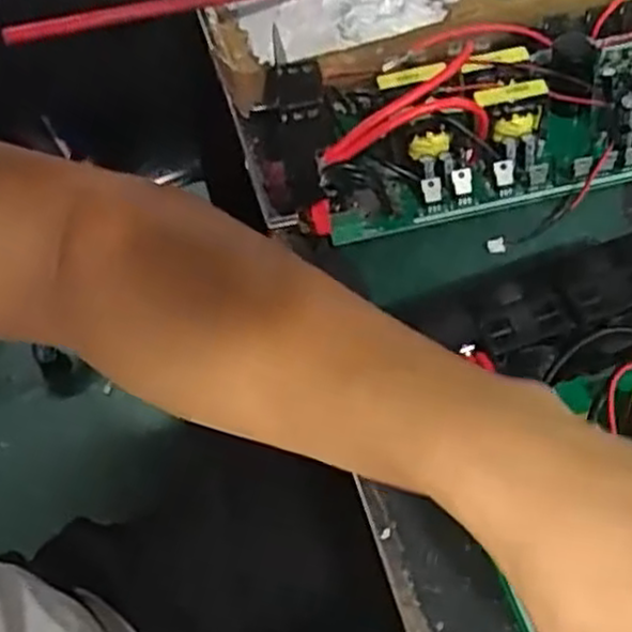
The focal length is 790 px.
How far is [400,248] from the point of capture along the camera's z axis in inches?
16.89

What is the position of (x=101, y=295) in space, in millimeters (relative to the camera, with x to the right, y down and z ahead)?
(-81, -8, 323)

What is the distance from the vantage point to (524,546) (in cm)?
20.7

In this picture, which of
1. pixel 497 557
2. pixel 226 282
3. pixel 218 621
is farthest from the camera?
pixel 218 621

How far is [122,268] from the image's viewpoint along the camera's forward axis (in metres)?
0.32

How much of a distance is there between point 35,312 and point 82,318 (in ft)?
0.06

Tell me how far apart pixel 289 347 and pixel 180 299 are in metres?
0.06

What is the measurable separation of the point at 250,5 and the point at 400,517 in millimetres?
391

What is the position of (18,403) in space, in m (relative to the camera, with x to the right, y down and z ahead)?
(-0.467, 0.141, 1.368)

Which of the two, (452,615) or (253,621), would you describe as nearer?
(452,615)

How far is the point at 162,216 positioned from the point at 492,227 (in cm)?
18.2

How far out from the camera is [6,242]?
0.32 meters

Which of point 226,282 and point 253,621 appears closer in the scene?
point 226,282

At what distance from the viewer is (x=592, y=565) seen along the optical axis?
0.637 ft

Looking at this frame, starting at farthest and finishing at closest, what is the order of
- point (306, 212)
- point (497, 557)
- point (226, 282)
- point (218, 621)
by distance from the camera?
point (218, 621) → point (306, 212) → point (226, 282) → point (497, 557)

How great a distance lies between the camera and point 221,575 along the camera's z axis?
531mm

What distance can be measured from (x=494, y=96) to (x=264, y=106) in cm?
14.6

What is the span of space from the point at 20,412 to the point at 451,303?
1168 mm

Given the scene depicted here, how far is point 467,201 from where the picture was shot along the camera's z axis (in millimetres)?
423

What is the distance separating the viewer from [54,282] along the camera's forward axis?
0.33 meters

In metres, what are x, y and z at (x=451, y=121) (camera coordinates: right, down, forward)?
(0.074, -0.106, 0.419)

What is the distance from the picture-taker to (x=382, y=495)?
1.137ft
